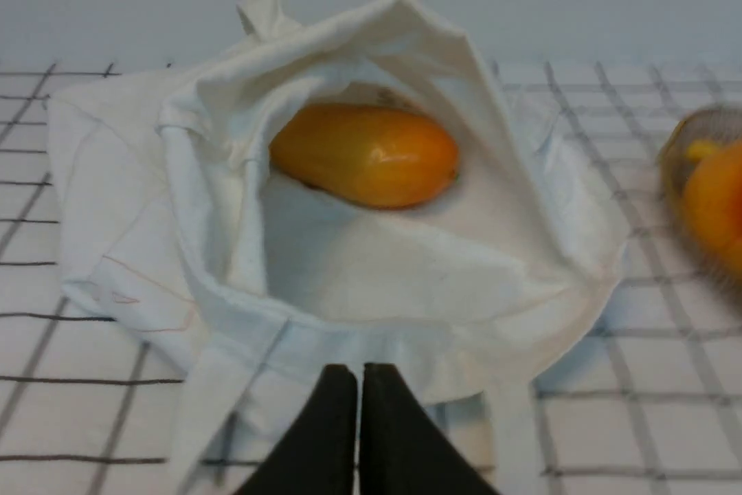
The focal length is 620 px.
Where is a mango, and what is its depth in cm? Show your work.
Position in the image: (371, 153)
Opposite edges: (358, 204), (370, 106)
Size in the image = √((370 − 358)² + (204 − 106)²) = 99 px
Actual size ≈ 5.9 cm
Distance from the camera = focal length × actual size / size in the image = 620 × 5.9 / 99 = 36.9 cm
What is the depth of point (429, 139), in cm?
36.0
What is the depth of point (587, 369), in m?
0.320
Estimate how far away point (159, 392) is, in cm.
29.8
